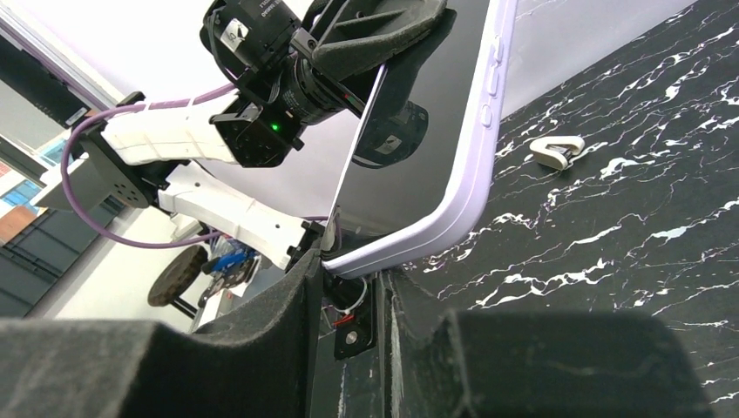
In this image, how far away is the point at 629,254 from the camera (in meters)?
0.38

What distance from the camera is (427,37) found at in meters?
0.16

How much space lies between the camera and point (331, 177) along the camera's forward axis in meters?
0.81

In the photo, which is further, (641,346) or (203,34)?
(203,34)

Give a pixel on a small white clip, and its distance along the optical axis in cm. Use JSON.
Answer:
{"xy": [558, 151], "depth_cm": 52.0}

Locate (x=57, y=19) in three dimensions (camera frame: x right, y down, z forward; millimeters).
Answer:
(-529, -327, 632)

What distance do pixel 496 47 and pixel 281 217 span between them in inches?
17.76

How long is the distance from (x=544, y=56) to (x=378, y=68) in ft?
1.93

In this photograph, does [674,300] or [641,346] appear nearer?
[641,346]

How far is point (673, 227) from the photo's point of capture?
373 mm

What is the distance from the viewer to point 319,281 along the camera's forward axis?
0.414 feet

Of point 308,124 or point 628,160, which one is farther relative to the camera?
point 628,160

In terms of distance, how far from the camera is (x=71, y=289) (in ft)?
6.30

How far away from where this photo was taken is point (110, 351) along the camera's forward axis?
0.105ft

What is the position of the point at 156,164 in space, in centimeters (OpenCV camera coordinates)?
(-27.7, -6.3, 48.6)

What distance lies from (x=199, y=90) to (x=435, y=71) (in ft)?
2.28

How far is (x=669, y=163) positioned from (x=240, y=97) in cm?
47.2

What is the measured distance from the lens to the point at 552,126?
1.952 feet
